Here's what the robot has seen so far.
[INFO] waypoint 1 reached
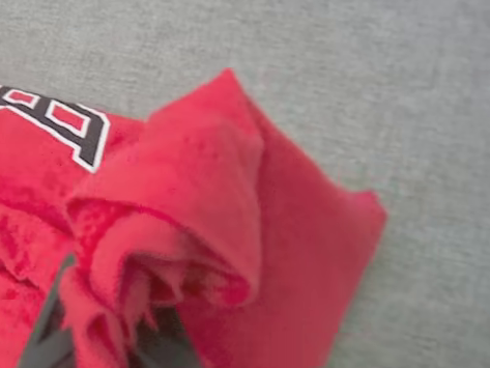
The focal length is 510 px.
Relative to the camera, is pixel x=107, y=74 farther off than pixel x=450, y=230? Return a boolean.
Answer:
True
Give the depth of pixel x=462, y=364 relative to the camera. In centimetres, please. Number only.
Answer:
17.5
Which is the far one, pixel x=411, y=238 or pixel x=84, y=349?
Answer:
pixel x=411, y=238
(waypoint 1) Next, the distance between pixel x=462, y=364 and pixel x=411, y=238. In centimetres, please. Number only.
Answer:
4.2
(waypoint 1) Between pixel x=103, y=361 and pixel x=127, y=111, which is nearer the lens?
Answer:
pixel x=103, y=361
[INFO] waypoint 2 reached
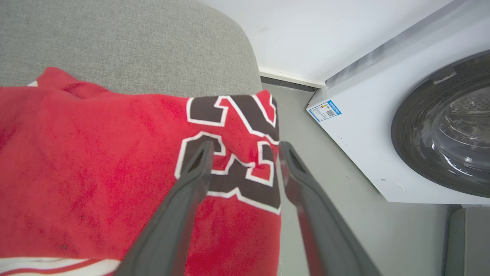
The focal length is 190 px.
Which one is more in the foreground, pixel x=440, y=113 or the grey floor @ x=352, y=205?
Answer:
pixel x=440, y=113
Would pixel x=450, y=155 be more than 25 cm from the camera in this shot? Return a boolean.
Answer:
True
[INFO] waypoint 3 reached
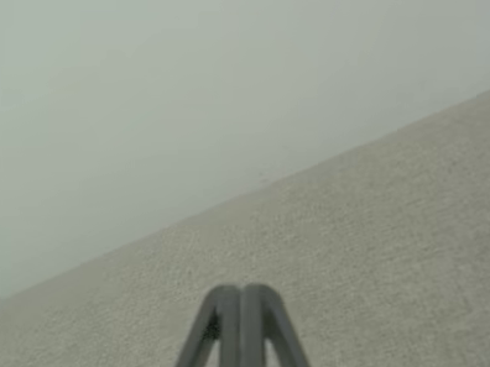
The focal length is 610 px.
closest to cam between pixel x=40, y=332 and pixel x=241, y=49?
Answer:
pixel x=40, y=332
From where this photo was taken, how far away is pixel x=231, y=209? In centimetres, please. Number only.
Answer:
47.0
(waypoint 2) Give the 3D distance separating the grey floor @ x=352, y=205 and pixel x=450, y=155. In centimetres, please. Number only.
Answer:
37.0
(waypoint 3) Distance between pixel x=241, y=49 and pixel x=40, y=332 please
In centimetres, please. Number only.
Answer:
33.4
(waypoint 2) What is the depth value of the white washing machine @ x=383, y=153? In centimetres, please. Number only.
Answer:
75.4
